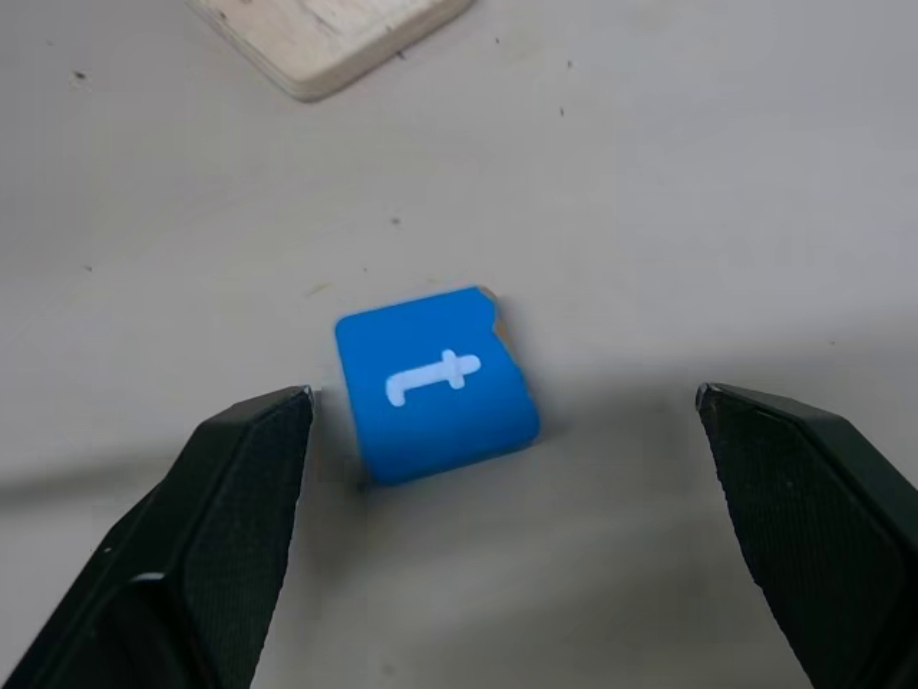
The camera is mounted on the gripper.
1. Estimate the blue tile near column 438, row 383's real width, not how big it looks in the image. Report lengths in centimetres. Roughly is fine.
3 centimetres
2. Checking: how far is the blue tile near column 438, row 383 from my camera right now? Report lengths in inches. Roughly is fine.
4 inches
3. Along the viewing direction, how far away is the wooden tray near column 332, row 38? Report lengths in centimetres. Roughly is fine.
13 centimetres
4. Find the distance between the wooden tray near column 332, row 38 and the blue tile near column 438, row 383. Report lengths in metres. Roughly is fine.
0.09 metres
